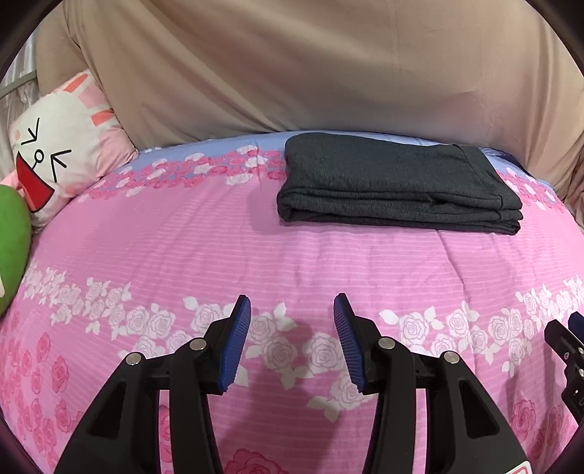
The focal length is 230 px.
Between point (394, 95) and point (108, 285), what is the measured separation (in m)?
0.47

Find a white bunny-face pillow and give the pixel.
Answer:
(61, 145)

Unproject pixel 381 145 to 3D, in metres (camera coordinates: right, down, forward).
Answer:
(0.125, -0.140, 0.280)

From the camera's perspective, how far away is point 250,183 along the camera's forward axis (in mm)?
276

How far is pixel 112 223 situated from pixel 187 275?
0.600 ft

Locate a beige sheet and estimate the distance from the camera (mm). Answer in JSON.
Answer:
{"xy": [292, 73], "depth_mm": 290}

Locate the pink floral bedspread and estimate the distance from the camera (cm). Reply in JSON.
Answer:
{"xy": [218, 248], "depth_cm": 19.4}

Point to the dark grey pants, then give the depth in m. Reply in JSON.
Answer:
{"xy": [394, 182], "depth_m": 0.177}

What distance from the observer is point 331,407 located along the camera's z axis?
0.10 meters

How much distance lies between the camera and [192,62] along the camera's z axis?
0.28 m

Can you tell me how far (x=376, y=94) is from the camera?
11.75 inches

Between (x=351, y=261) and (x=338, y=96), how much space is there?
30.4 cm

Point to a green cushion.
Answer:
[11,237]

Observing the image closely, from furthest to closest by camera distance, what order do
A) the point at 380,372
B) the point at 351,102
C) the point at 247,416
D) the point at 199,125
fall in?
the point at 199,125 → the point at 351,102 → the point at 247,416 → the point at 380,372

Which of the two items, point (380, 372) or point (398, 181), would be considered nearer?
point (380, 372)

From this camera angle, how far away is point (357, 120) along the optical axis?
366mm

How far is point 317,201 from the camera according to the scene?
182 millimetres

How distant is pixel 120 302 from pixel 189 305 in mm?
74

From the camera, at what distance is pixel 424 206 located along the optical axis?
18.3 centimetres

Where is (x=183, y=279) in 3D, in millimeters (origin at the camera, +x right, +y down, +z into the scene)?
(-91, 29, 169)

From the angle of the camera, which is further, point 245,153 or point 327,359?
point 245,153

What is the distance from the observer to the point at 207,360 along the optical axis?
6.7 centimetres
